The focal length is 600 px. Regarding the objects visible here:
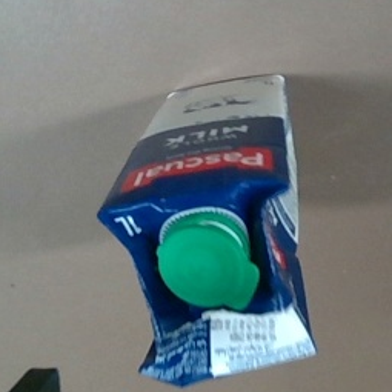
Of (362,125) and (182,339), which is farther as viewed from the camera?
(362,125)

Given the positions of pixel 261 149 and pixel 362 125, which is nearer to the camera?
pixel 261 149

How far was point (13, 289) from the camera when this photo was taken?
1.452 ft

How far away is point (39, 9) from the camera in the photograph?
14.42 inches

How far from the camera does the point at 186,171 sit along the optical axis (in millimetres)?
220

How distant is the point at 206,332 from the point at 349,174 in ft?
0.688

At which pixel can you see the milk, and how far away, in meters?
(215, 251), 0.199 meters

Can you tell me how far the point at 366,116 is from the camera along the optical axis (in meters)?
0.372

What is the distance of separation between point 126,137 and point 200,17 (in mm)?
90

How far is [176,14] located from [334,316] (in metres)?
0.237

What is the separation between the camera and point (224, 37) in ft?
1.186

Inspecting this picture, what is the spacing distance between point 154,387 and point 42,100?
0.230m

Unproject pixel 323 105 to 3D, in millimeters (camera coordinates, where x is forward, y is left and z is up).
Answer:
(372, -81, 58)

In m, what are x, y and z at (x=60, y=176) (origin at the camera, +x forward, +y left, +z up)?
(0.406, 0.088, 0.013)

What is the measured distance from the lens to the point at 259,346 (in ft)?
0.688

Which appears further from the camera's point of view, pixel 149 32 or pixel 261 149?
pixel 149 32

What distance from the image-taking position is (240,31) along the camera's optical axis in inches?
14.14

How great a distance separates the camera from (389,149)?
379 mm
